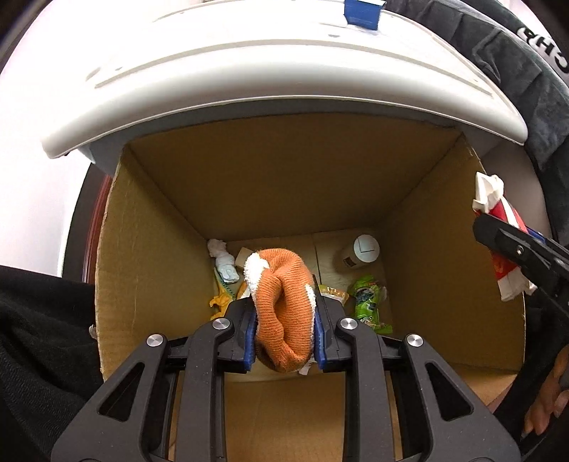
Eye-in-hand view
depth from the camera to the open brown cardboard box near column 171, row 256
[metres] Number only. 0.240
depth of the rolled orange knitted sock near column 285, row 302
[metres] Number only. 0.086
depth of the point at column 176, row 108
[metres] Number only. 0.115
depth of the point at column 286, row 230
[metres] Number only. 0.401
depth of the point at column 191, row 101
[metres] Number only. 0.113
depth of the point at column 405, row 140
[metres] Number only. 0.187
